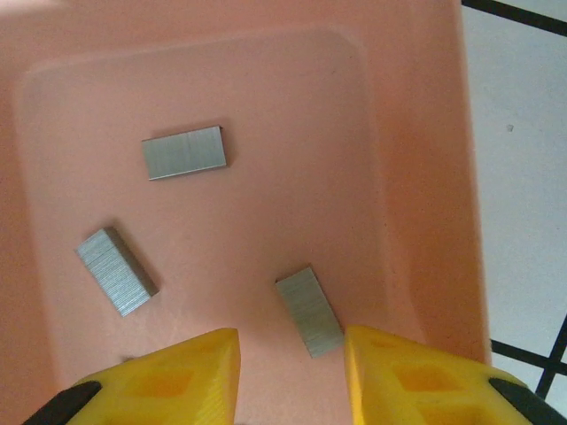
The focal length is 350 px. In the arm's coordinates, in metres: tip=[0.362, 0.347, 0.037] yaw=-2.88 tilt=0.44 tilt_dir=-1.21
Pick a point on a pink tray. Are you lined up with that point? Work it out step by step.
Pink tray: at (390, 177)
Going straight down, the gripper lands at: (293, 322)
Error right in the picture ~ 0.030 m
Error up in the picture ~ 0.045 m
Picture right, in the arm's axes = (cos(yaw), sin(yaw)) = (cos(-2.88), sin(-2.88)) = (-0.966, -0.259)
Picture up, in the arm's axes = (-sin(yaw), cos(yaw)) = (0.259, -0.966)
Move = error right * picture right + error up * picture up = 0.030 * (-0.966, -0.259) + 0.045 * (0.259, -0.966) = (-0.017, -0.051) m
New position = tip + move = (0.362, 0.347) + (-0.017, -0.051) = (0.345, 0.296) m
Distance to move = sqrt((-0.017)**2 + (-0.051)**2) = 0.054 m
Lined up (within 0.02 m)? 0.054 >= 0.02, so no
